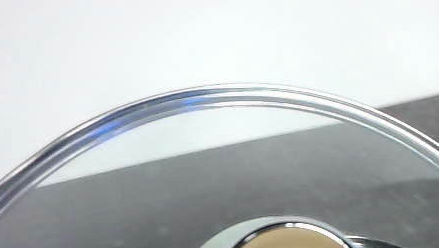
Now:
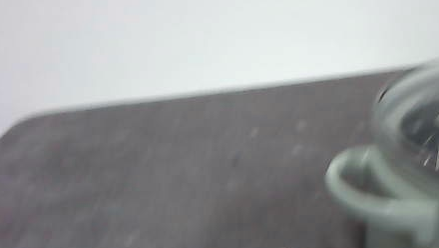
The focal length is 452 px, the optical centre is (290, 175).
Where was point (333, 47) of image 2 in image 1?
[185, 132]
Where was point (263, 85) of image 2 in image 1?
[118, 171]
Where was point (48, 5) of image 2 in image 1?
out of view
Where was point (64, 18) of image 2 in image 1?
out of view
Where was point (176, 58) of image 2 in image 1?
[20, 158]
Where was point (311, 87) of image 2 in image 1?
[166, 173]
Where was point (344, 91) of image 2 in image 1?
[198, 179]
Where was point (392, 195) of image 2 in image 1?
out of view
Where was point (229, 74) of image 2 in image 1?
[81, 165]
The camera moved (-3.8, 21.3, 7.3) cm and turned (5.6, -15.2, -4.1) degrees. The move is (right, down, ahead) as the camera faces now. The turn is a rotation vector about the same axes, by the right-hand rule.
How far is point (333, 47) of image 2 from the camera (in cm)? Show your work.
In image 1: (185, 132)
Lens distortion: small
Corrected for the turn = (185, 132) rotated by (-5.6, 15.2, 4.1) degrees = (309, 174)
Shift in y = 174 - 47 = 127 px
Pixels from centre = 174 - 175 = -1 px
Depth = (focal length * move down - pixels from centre * move ahead) / shift = (452 * 21.3 - (-1) * 7.3) / 127 = (9627.6 - (-7.3)) / 127 = 9634.9 / 127 = 75.9 cm
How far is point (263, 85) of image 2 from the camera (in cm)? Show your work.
In image 1: (118, 171)
Lens distortion: small
Corrected for the turn = (118, 171) rotated by (-5.6, 15.2, 4.1) degrees = (244, 207)
Shift in y = 207 - 85 = 122 px
Pixels from centre = 207 - 175 = 32 px
Depth = (focal length * move down - pixels from centre * move ahead) / shift = (452 * 21.3 - 32 * 7.3) / 122 = (9627.6 - 233.6) / 122 = 9394 / 122 = 77.0 cm
